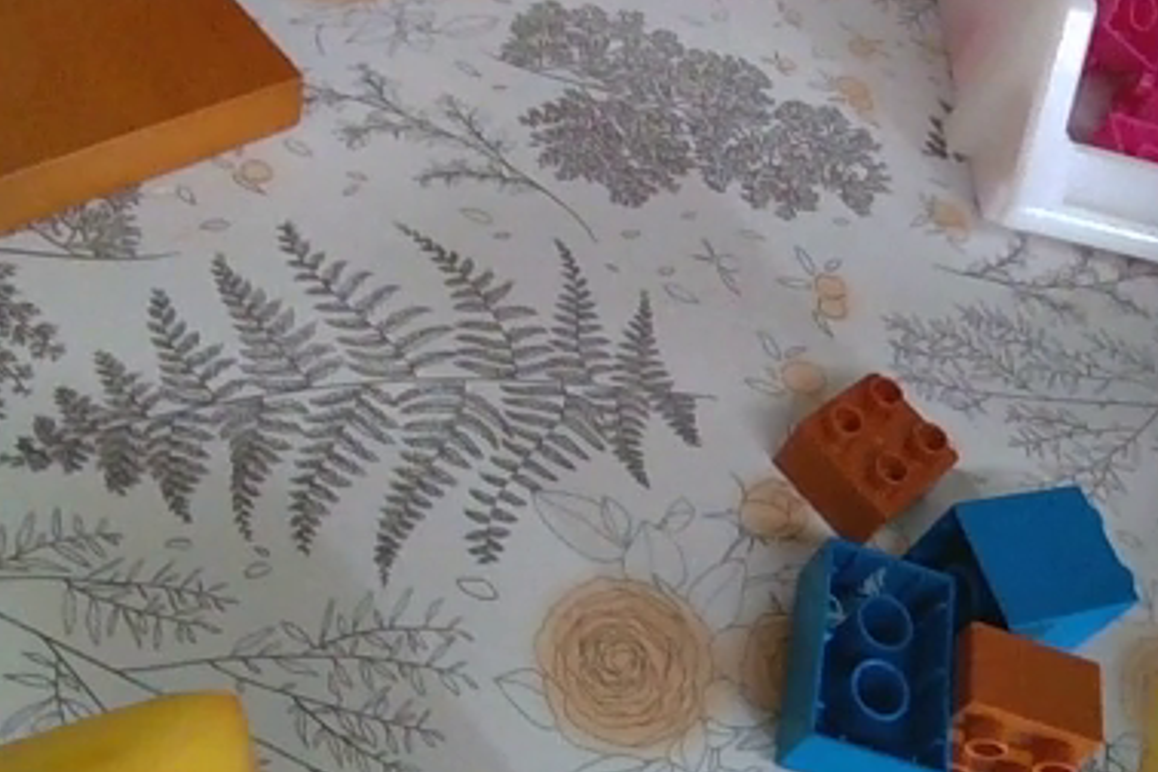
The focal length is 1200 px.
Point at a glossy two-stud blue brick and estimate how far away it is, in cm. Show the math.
Location: (1027, 556)
Edge pixels: (980, 501), (1077, 646)
Size in the image = √((1077 - 980)² + (646 - 501)²) = 174 px
Actual size ≈ 3.9 cm
Distance from the camera = focal length × actual size / size in the image = 1200 × 3.9 / 174 = 26.9 cm
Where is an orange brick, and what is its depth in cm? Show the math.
Location: (1027, 700)
Edge pixels: (957, 713), (1101, 713)
Size in the image = 1101 - 957 = 144 px
Actual size ≈ 3.2 cm
Distance from the camera = focal length × actual size / size in the image = 1200 × 3.2 / 144 = 26.7 cm
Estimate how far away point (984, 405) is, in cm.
34.3
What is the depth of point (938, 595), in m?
0.270
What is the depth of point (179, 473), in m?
0.258
